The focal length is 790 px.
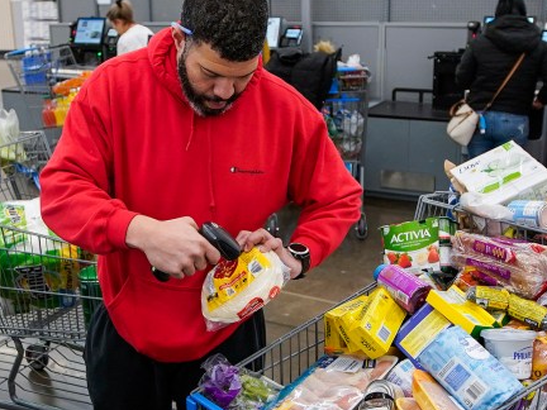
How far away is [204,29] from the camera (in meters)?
1.54

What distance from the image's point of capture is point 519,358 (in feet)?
5.69

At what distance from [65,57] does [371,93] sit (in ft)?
10.3

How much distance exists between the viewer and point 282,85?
189cm

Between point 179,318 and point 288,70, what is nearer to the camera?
point 179,318

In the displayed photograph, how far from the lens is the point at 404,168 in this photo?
638cm

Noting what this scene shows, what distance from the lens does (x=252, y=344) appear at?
2.06m

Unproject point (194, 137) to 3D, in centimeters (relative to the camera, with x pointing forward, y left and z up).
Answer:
(175, 18, 15)

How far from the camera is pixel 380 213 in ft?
20.1

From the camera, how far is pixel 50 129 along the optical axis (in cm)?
681

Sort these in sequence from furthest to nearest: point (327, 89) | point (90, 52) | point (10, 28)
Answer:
1. point (10, 28)
2. point (90, 52)
3. point (327, 89)

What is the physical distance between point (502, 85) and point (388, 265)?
3742 mm

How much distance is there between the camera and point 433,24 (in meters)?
6.85

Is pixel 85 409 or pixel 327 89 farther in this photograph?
pixel 327 89

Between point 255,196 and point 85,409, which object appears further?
point 85,409

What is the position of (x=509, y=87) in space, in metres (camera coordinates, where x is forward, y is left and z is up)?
(5.43, -1.54, 0.77)

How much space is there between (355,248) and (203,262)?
3.94 metres

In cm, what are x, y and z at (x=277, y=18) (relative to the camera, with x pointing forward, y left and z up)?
(732, -3, 170)

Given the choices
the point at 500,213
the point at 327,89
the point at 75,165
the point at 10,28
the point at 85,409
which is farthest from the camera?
the point at 10,28

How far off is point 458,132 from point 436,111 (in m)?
0.81

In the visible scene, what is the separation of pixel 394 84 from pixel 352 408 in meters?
5.80

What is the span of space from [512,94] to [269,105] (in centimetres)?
396

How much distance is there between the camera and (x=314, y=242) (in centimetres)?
184
